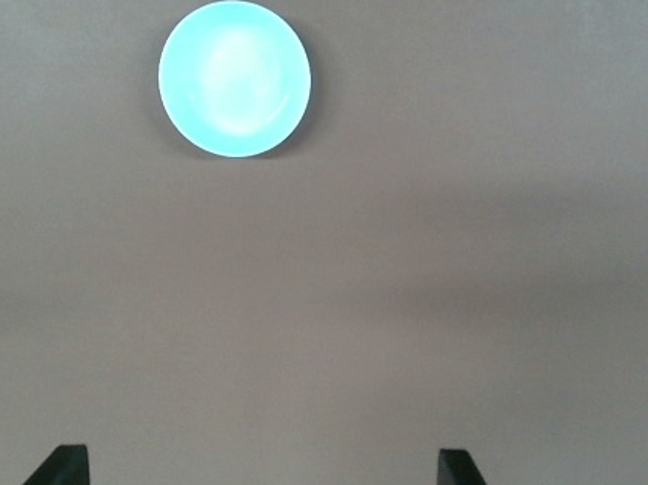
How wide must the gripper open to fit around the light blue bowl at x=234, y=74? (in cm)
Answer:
roughly 12.2 cm
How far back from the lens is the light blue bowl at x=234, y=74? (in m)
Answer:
roughly 0.508 m
